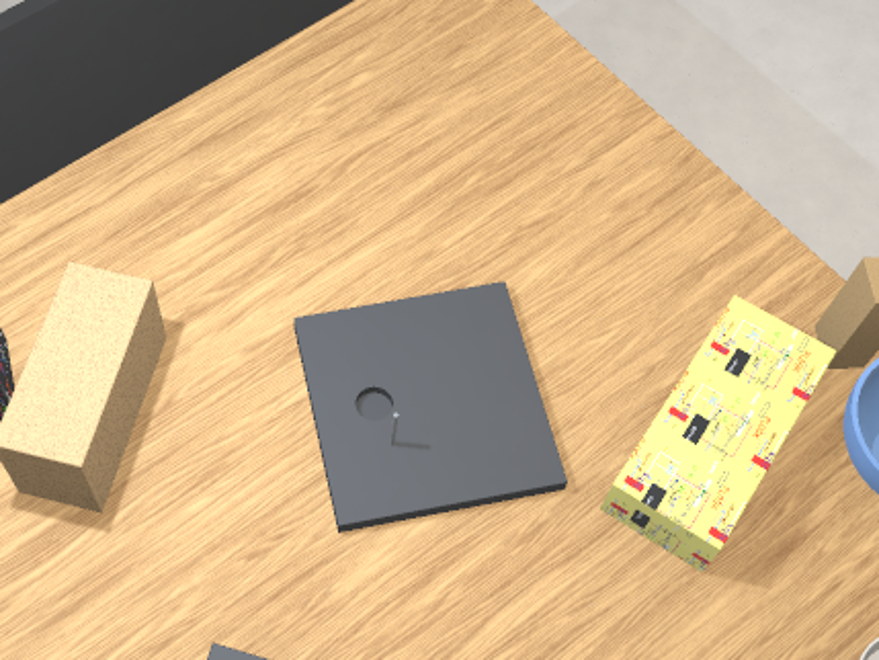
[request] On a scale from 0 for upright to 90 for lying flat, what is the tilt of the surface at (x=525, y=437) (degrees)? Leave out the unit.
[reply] 90
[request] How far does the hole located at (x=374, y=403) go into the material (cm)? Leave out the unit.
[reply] 1.2
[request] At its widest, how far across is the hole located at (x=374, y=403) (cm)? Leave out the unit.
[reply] 3.4
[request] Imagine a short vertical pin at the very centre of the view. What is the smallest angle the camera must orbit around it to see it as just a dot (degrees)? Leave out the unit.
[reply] 30
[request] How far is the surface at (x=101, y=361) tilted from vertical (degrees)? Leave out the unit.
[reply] 90
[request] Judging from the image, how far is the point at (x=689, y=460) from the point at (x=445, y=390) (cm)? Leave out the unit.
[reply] 22.1
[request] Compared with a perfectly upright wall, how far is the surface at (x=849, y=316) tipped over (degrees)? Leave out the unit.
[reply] 0
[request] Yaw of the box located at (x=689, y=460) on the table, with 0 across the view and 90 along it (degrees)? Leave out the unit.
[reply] 57
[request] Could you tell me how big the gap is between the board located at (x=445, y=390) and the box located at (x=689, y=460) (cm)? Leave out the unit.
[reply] 3.4
